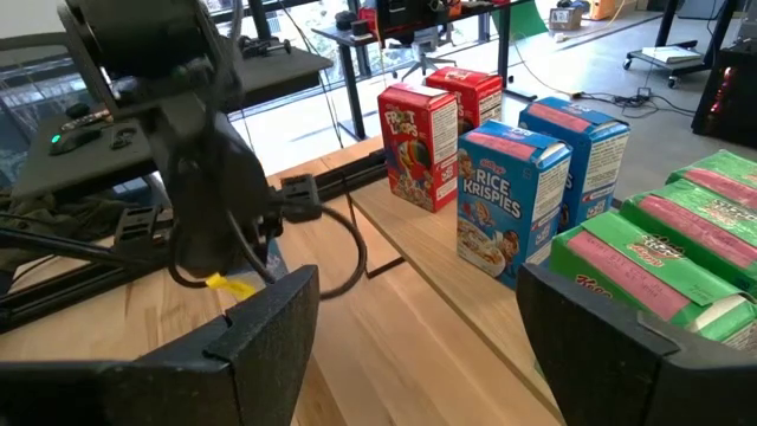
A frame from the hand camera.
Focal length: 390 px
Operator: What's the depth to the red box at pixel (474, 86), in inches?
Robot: approx. 15.2 inches
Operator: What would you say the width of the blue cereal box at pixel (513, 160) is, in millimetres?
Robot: approx. 79 millimetres
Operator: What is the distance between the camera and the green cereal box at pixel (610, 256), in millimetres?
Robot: approx. 175 millimetres
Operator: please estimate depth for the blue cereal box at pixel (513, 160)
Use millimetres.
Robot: approx. 263 millimetres
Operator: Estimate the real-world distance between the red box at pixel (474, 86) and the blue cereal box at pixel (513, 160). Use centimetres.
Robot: approx. 15.3 centimetres
